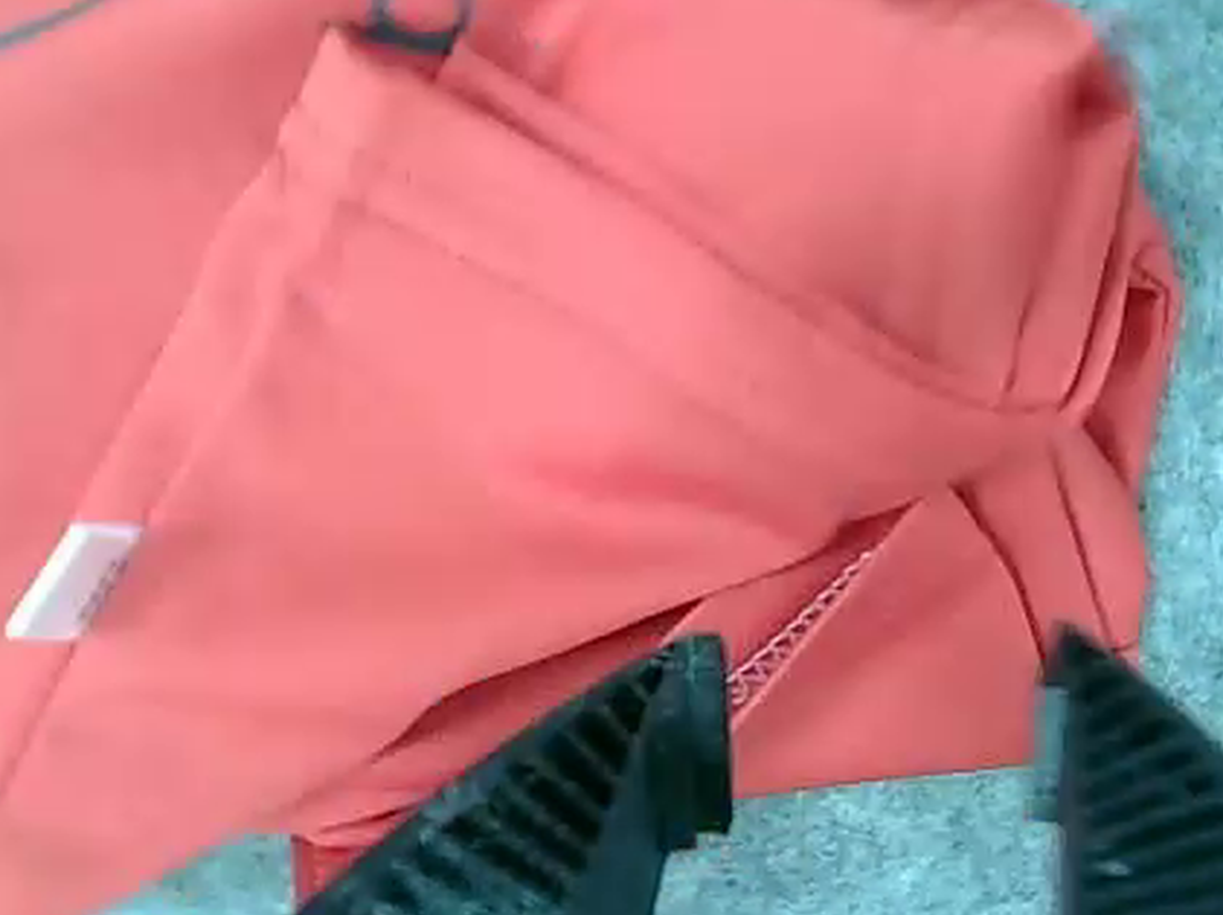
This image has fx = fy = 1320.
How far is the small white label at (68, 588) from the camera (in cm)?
19.0
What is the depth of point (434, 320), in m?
0.187
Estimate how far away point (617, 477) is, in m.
0.189
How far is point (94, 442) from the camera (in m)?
0.191
